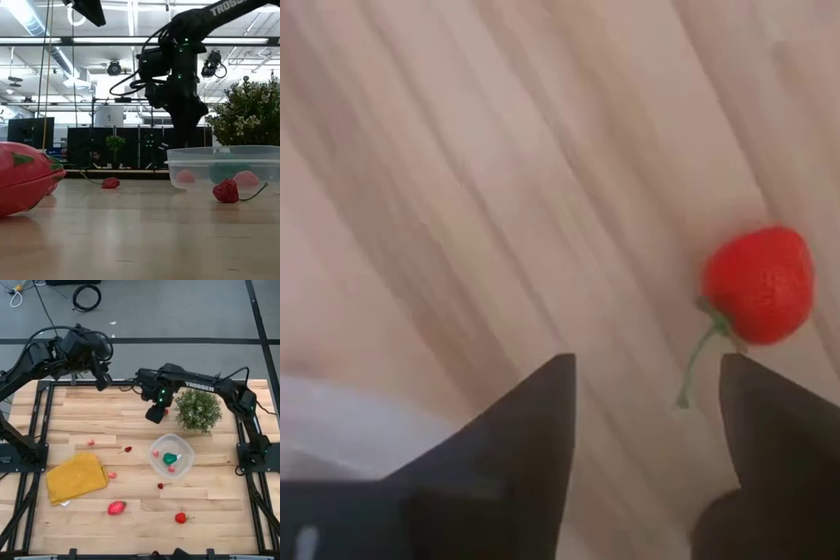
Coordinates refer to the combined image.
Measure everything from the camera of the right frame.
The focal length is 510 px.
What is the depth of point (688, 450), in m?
0.221
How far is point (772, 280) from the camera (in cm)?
16.6
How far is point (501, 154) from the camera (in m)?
0.182
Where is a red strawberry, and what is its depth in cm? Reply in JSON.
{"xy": [759, 286], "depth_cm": 16.7}
